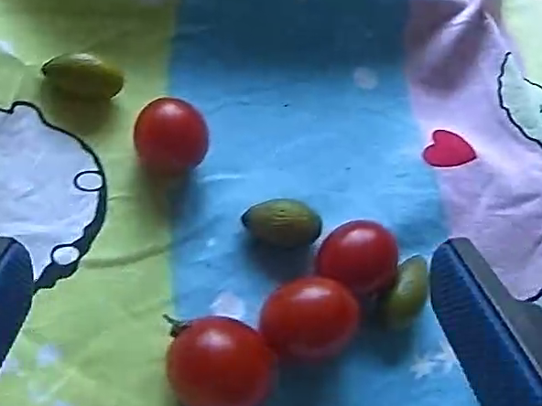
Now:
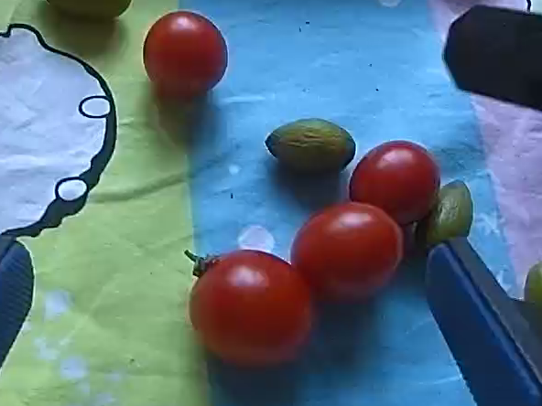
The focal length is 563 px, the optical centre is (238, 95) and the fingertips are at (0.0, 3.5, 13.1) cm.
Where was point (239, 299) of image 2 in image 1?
[209, 359]
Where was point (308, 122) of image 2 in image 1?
[280, 203]
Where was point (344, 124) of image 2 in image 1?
[313, 203]
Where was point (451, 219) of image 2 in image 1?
[408, 291]
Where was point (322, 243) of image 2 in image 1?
[286, 312]
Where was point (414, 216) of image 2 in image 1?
[374, 288]
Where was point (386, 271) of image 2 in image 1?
[344, 337]
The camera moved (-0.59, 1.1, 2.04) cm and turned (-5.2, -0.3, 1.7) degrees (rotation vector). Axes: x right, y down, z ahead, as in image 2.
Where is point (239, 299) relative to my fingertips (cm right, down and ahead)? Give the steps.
In image 1: (209, 359)
Lens distortion: too large to triangulate
Depth by eye: about 13.3 cm
Right of the camera: about 0.0 cm
Down from the camera: about 5.1 cm
Offset = (right, down, depth) - fingertips = (0.0, 5.1, 13.3) - (0.0, 3.5, 13.1) = (0.0, 1.6, 0.2) cm
Between the fingers? maybe
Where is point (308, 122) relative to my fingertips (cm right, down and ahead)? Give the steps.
In image 1: (280, 203)
Lens distortion: small
Corrected for the turn = (280, 203) rotated by (5.2, 0.3, -1.7) degrees = (285, 150)
Parallax in y = 150 - 122 = 28 px
Pixels from centre = 150 - 95 = 55 px
Depth = (focal length * move down - pixels from centre * move ahead) / parallax = (563 * 1.1 - 55 * 2.04) / 28 = (619.3 - 112.2) / 28 = 507.1 / 28 = 18.1 cm
Right of the camera = (x - centre x) * depth / focal length = (308 - 238) * 18.1 / 563 = 2.3 cm
Down from the camera = (y - centre y) * depth / focal length = (122 - 95) * 18.1 / 563 = 0.9 cm
Offset = (right, down, depth) - fingertips = (2.3, 0.9, 18.1) - (0.0, 3.5, 13.1) = (2.3, -2.6, 5.0) cm
Between the fingers? no
